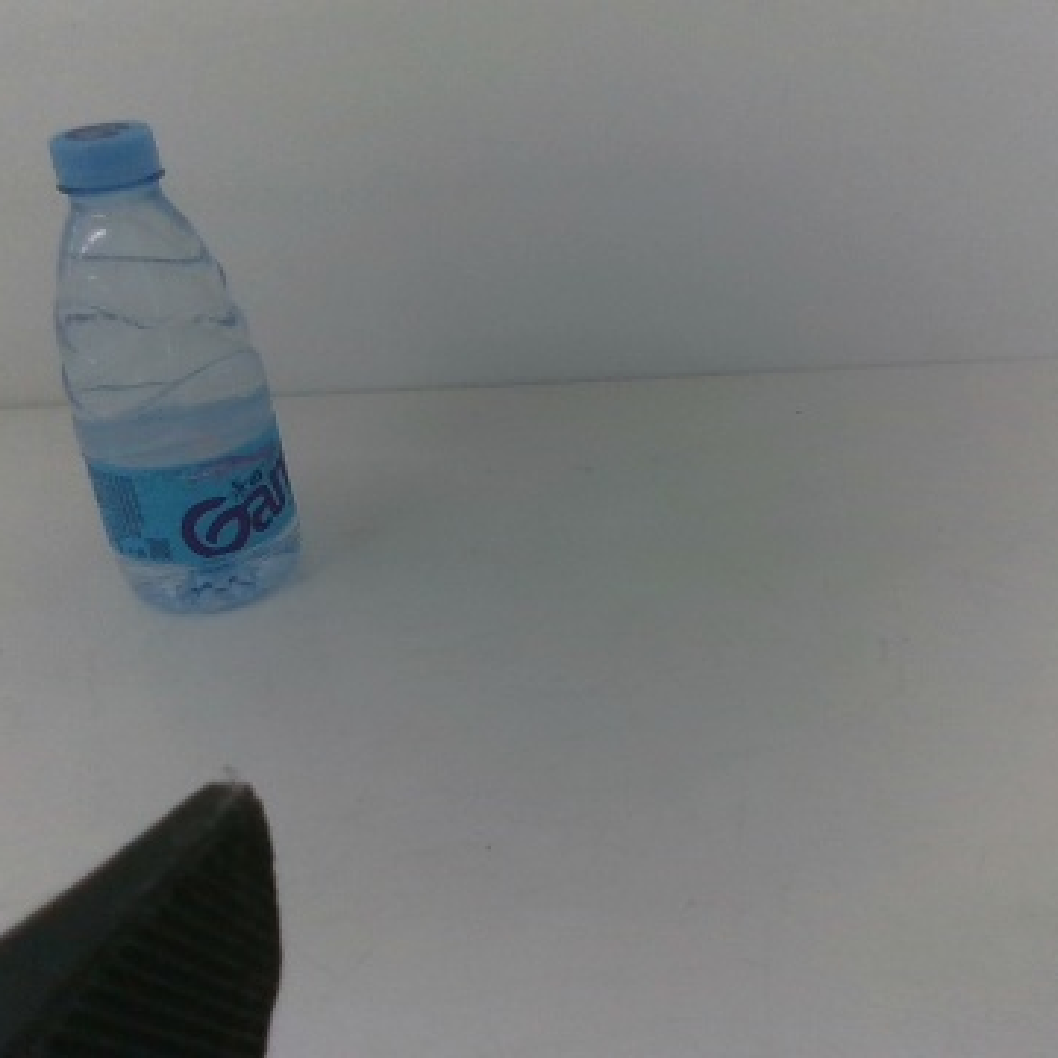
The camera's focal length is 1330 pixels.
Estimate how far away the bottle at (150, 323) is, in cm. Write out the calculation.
Physical span ≈ 16.9 cm
Edges: (101, 125), (222, 610)
Apparent span = √((222 − 101)² + (610 − 125)²) = 500 px
Distance from the camera = focal length × physical span / apparent span = 1330 × 16.9 / 500 = 45.0 cm
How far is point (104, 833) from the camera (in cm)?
38.3
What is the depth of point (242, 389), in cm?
46.1
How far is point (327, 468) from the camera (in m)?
0.579
